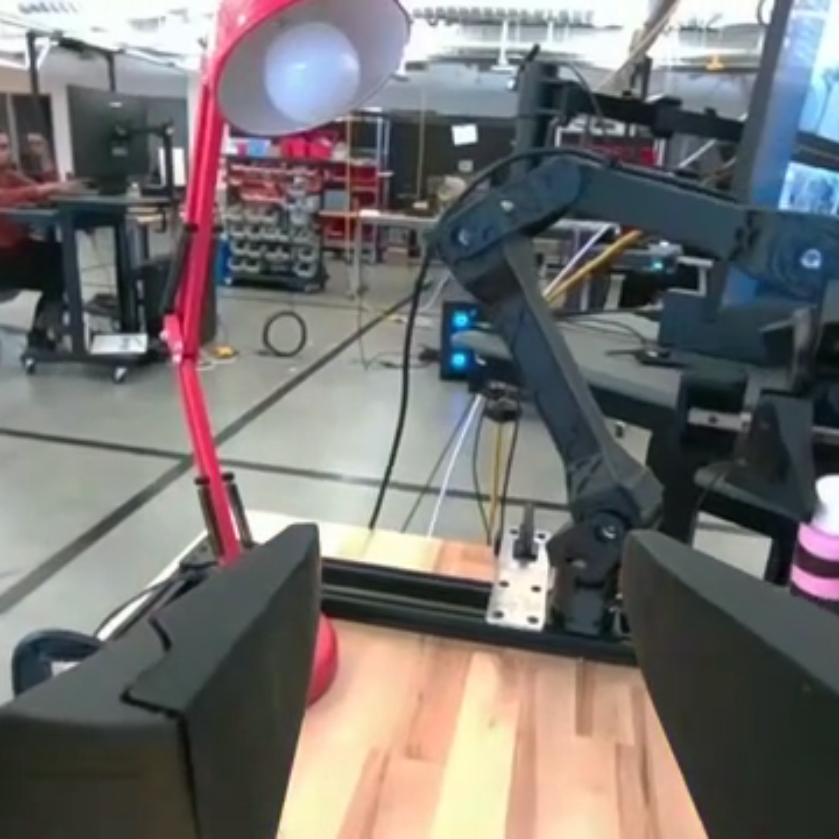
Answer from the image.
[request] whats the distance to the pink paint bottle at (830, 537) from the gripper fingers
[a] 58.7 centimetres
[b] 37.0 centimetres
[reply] [b] 37.0 centimetres
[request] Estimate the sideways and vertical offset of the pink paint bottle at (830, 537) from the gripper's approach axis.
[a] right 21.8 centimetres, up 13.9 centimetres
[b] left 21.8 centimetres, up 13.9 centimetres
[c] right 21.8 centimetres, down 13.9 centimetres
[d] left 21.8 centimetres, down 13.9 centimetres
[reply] [c] right 21.8 centimetres, down 13.9 centimetres
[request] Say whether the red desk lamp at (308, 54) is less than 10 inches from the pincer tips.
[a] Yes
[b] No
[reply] [b] No
